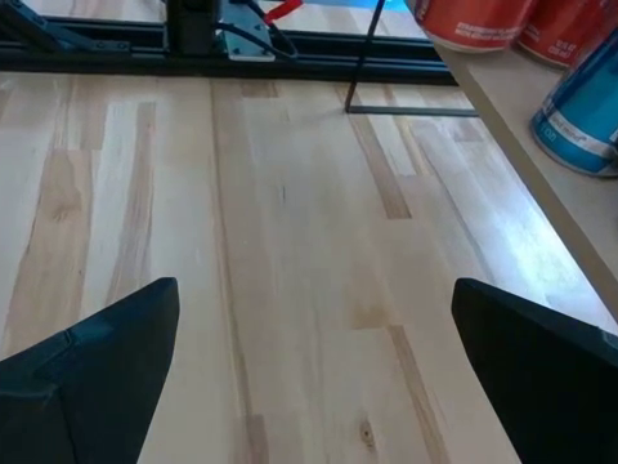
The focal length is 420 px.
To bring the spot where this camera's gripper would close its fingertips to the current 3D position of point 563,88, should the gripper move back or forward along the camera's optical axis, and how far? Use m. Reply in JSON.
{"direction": "forward", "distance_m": 0.095}

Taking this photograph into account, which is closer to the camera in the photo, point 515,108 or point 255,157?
point 515,108

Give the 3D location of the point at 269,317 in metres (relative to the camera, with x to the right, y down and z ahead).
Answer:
(-0.028, 0.059, 0.292)

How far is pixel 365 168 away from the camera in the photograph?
1.320 feet

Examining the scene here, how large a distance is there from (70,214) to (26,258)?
0.045 m

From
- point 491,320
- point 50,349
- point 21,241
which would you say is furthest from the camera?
point 21,241

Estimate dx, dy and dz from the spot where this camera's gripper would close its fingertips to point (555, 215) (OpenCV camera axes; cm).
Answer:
(10.9, -2.4, 8.8)

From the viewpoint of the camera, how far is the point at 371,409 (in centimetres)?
26.8

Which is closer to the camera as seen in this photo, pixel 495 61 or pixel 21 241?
pixel 495 61

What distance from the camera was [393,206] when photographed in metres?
0.378

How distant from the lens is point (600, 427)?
0.067 m

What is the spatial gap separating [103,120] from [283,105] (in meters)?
0.178

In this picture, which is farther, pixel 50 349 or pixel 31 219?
pixel 31 219

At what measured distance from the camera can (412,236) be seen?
14.28 inches

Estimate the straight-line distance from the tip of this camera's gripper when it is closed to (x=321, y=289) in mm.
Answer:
205

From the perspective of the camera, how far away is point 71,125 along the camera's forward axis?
36.4 cm

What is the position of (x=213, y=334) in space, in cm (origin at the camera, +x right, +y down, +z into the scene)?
(-6.4, 6.8, 27.6)

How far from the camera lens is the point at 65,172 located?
33.2 centimetres

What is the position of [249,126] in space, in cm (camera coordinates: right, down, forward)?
(-5.9, -10.3, 40.7)

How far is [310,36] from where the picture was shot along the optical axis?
19.40 inches

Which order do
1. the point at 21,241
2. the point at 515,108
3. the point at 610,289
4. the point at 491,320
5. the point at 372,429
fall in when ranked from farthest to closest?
the point at 21,241, the point at 372,429, the point at 515,108, the point at 610,289, the point at 491,320

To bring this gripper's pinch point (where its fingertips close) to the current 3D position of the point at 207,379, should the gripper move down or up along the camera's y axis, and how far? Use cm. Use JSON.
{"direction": "down", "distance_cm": 7.5}

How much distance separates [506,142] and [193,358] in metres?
0.223

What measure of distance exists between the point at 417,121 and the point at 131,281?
33.9 centimetres

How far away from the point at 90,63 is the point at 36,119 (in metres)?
0.084

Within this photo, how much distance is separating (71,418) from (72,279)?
0.255 metres

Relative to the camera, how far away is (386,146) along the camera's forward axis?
429 mm
